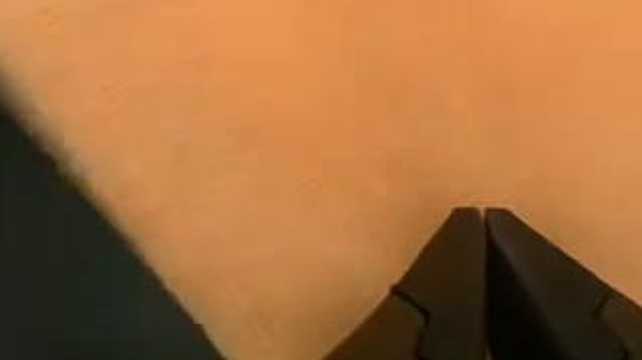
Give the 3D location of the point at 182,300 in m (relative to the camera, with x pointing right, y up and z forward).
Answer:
(-0.023, -0.020, 0.118)

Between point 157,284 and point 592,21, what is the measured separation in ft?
0.32

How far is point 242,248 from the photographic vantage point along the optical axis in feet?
0.39

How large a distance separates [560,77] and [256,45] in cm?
6.0

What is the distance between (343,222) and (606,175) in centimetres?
5.3

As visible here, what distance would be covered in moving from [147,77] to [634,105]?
0.10 meters

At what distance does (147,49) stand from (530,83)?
0.239 ft

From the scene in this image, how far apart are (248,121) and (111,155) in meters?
0.02

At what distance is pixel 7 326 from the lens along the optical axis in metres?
0.12

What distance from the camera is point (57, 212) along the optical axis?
0.12 metres

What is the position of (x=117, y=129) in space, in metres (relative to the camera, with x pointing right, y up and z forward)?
(-0.035, 0.009, 0.121)

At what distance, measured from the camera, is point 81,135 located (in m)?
0.12

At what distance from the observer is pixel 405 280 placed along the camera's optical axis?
0.259ft

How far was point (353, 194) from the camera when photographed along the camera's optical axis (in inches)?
4.71

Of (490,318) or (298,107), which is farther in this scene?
(298,107)

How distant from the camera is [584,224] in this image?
0.12 meters

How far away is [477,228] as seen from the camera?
0.10m

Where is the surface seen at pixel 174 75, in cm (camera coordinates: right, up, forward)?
(-2.6, 1.9, 12.2)

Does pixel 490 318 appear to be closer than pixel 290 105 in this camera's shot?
Yes

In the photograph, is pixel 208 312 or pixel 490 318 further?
pixel 208 312

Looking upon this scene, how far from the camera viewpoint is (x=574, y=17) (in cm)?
12.8
